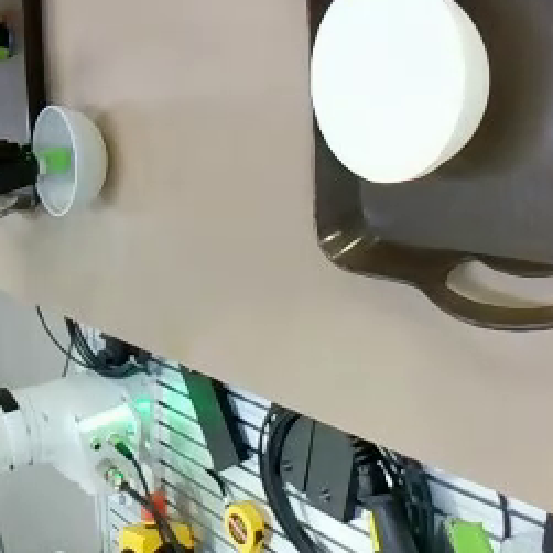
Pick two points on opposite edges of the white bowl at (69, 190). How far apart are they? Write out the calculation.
Real size ≈ 9.9 cm
Edges: (64, 109), (77, 207)
Apparent size = √((77 - 64)² + (207 - 109)²) = 99 px
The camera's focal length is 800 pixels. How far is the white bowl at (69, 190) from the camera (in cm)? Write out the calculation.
Distance = focal length · real size / apparent size = 800 · 9.9 / 99 = 80.0 cm
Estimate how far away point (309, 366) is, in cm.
58.7
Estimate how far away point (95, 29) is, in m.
0.776
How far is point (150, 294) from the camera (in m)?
0.771
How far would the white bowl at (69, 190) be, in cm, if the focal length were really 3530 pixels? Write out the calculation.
Distance = focal length · real size / apparent size = 3530 · 9.9 / 99 = 353.0 cm
